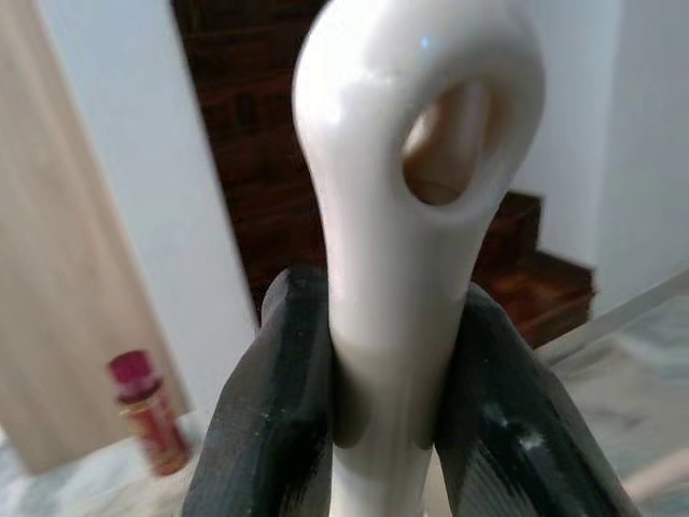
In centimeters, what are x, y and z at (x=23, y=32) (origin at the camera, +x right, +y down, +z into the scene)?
(-60.3, -41.4, 81.7)

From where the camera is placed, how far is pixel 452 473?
70 millimetres

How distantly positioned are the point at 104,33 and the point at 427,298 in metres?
0.64

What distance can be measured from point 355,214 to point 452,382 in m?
0.03

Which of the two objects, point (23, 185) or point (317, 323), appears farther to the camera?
point (23, 185)

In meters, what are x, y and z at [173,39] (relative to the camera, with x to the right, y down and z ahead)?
(-0.229, -0.286, 0.577)

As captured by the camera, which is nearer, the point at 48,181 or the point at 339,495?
the point at 339,495

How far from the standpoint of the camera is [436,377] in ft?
0.23

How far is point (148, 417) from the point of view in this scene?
3.051 feet

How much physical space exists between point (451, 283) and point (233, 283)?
68.7 centimetres

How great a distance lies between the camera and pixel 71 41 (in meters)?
0.53

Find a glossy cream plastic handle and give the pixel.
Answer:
(409, 163)

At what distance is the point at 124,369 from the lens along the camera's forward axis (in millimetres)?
916

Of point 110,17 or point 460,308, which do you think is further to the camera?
point 110,17

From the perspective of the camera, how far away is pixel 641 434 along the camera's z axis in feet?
2.97

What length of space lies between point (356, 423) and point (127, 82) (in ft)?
2.07

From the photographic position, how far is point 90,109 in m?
0.56

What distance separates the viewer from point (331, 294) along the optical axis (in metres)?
0.07
